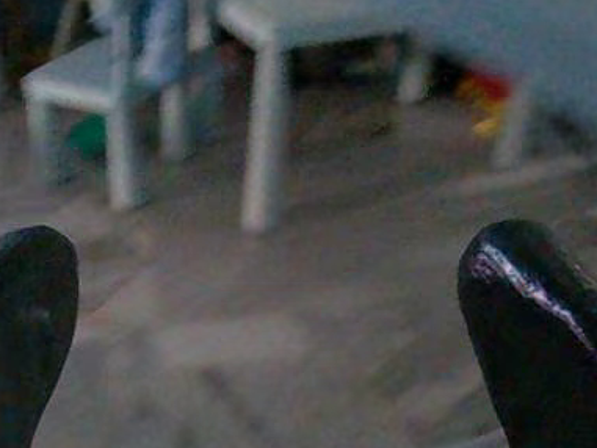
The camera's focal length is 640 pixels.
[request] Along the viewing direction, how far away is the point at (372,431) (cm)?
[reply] Around 99.1cm
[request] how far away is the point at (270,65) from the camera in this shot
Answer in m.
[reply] Around 1.192m
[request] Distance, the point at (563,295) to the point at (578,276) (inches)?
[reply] Around 0.2in
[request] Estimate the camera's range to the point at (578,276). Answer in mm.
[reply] Around 85mm
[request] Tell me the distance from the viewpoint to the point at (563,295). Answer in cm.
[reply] Around 8.2cm
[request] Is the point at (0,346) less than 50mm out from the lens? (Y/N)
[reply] N
